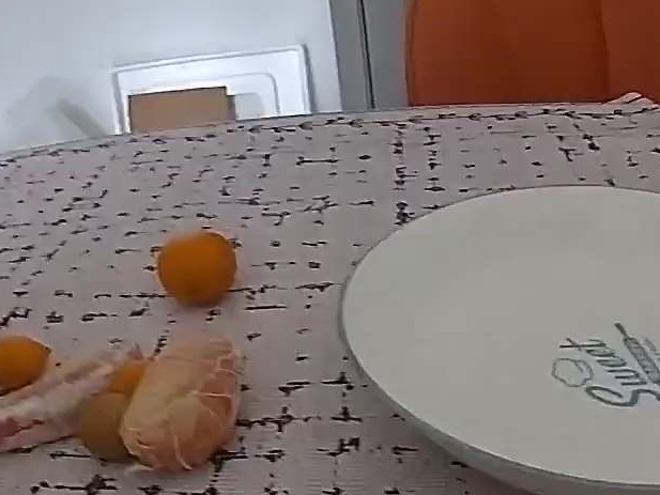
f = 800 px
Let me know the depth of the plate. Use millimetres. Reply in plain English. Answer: I'd estimate 302 millimeters.
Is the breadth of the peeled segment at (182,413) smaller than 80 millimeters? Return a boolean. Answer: true
